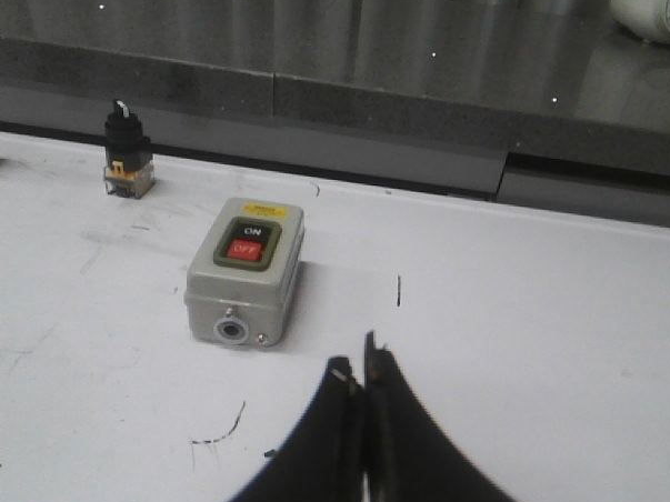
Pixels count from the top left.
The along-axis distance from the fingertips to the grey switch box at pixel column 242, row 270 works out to 19.0 centimetres.
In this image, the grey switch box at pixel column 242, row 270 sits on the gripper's left.
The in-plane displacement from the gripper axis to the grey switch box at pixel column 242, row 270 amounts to 6.5 centimetres to the left and 5.1 centimetres down.
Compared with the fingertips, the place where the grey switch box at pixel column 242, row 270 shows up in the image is higher.
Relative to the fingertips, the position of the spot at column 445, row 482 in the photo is lower.
